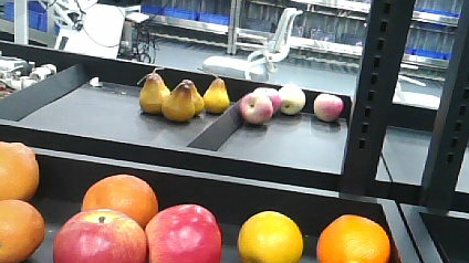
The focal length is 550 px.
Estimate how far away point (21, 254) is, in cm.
63.2
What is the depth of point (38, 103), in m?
1.273
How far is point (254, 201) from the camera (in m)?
0.835
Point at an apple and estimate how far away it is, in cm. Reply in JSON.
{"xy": [100, 249], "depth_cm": 57.3}
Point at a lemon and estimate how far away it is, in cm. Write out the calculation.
Location: (269, 243)
Endpoints: (241, 258), (299, 229)
Apparent size = √((299 - 241)² + (258 - 229)²) = 65 px
Physical size ≈ 8.0 cm
Depth = focal length × physical size / apparent size = 550 × 8.0 / 65 = 67.7 cm
